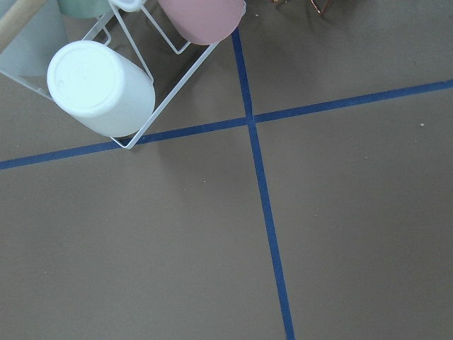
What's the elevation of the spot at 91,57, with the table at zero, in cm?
It's 16.6 cm up.
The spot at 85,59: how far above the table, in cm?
Its height is 16.7 cm.
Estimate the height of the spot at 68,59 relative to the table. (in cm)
It's 16.8 cm up.
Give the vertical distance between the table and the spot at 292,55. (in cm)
It's 0.0 cm up.
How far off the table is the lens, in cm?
It's 39.4 cm up.
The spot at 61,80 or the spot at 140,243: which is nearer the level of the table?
It's the spot at 140,243.
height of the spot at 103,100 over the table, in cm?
It's 16.4 cm up.
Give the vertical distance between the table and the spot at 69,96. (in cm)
Its height is 16.7 cm.
